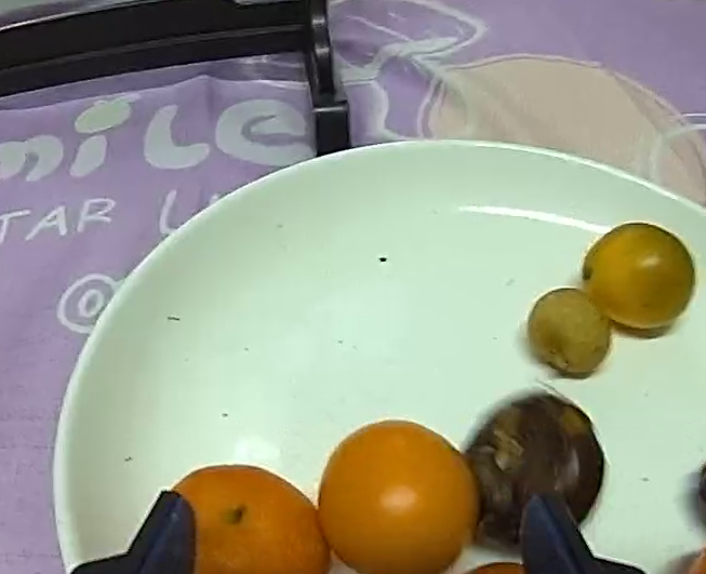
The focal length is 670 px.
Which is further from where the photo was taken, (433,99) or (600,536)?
(433,99)

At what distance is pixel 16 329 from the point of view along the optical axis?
227 mm

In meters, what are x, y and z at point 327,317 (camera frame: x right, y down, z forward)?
(-0.009, 0.011, 0.236)

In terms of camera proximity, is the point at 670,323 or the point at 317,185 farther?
the point at 317,185

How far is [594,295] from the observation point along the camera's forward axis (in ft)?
0.73

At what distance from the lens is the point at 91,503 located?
6.06 inches

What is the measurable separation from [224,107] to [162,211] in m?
0.09

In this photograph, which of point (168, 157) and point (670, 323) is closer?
point (670, 323)

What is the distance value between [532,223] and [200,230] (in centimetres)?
13.0

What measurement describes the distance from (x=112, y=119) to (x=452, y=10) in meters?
0.24

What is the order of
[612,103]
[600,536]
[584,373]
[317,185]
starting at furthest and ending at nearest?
[612,103]
[317,185]
[584,373]
[600,536]

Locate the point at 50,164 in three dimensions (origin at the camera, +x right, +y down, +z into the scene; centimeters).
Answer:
(-15.1, -6.3, 30.6)

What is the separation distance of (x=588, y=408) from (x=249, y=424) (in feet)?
0.36

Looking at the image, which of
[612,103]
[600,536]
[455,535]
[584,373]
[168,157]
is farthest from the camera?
[612,103]

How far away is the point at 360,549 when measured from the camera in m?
0.14

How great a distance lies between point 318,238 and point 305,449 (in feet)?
0.29

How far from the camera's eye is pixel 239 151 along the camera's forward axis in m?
0.31

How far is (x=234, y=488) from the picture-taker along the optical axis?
14.6 centimetres

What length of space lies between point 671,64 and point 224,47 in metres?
0.28

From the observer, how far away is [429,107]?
344 mm

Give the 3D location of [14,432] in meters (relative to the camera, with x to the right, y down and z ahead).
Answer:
(-0.112, 0.047, 0.196)

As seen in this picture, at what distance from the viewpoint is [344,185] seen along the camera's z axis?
0.26 meters

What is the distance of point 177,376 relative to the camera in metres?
0.21
